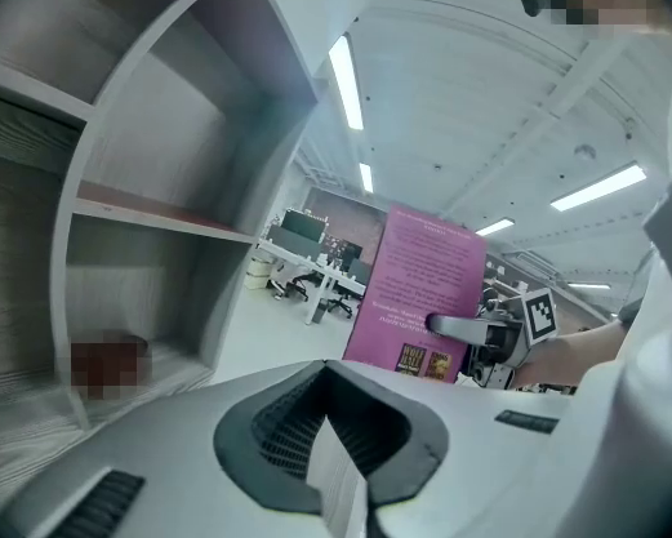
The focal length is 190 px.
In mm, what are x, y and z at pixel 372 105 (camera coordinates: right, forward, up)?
(495, 2071, 2161)

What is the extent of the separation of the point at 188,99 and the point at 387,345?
1.503 ft

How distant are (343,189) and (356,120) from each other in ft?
11.30

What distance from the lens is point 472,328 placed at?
0.21 m

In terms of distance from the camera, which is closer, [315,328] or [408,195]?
[315,328]

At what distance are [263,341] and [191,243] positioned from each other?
1.78 meters

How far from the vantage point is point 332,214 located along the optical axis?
5731 mm

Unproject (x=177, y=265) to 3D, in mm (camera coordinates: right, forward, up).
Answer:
(-306, 313, 4)

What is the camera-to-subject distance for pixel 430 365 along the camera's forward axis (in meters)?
0.23

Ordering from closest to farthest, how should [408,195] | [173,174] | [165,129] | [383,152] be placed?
[165,129] < [173,174] < [383,152] < [408,195]

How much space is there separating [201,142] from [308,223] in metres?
2.49

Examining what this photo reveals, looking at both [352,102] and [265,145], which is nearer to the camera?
[265,145]

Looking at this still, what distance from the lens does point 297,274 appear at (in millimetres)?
3549

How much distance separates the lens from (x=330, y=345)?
2.38 meters

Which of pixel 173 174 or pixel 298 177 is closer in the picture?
pixel 173 174

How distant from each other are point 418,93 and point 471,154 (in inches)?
46.21

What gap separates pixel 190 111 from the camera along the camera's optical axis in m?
0.20

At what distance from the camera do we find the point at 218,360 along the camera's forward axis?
0.34m

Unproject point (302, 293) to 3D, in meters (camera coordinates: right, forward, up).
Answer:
(-0.639, 3.674, -0.473)

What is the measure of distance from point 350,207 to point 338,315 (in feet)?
11.25

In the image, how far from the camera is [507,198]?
252.0 cm

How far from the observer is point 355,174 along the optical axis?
450.1cm

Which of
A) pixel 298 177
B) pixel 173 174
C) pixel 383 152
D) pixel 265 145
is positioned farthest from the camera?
pixel 298 177
